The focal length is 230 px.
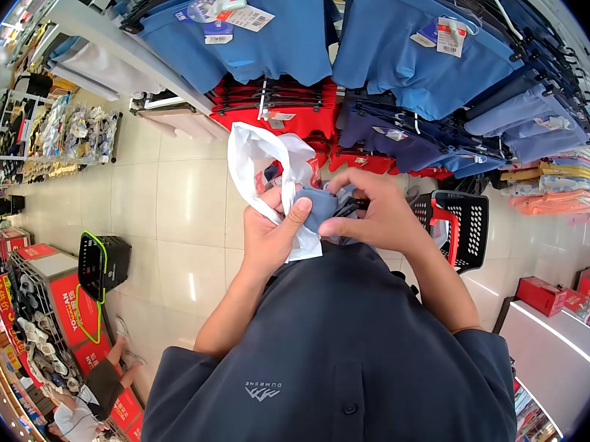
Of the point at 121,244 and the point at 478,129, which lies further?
the point at 121,244

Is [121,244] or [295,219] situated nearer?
[295,219]

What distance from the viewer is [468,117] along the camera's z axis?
41.6cm

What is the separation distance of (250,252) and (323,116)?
0.441 metres

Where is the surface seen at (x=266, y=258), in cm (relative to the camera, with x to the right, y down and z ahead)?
(-3.4, 4.6, 27.1)

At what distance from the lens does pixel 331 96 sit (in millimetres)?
540

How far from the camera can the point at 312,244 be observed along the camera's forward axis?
0.338m

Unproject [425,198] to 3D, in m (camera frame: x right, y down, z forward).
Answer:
(0.570, -0.099, 0.872)

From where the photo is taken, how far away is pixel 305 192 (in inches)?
10.42

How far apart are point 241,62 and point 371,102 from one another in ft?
1.133

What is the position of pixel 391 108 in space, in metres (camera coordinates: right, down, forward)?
(0.263, -0.304, 0.522)

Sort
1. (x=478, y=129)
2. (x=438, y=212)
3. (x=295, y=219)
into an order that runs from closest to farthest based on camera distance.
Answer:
(x=295, y=219)
(x=478, y=129)
(x=438, y=212)

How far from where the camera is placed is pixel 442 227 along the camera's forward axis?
1004 mm

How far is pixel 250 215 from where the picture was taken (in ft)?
0.897

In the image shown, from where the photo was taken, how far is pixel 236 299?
29.8cm

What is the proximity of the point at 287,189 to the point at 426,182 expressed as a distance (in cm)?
136.8

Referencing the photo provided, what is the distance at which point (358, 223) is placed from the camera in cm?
25.0

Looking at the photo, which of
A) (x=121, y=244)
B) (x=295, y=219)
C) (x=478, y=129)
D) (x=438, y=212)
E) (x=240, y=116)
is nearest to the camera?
(x=295, y=219)

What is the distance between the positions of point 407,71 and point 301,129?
1.342ft

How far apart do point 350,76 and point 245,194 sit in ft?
1.210

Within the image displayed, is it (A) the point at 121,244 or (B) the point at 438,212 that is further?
(A) the point at 121,244

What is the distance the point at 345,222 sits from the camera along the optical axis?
25.2cm

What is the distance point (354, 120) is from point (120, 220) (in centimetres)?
191.2
